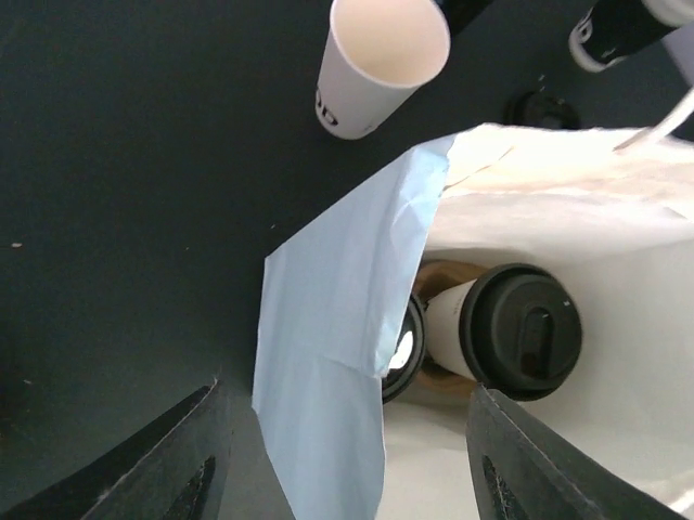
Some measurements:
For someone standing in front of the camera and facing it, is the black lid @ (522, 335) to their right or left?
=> Left
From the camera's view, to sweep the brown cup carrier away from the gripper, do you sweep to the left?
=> No
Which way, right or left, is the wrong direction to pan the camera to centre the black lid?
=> Left
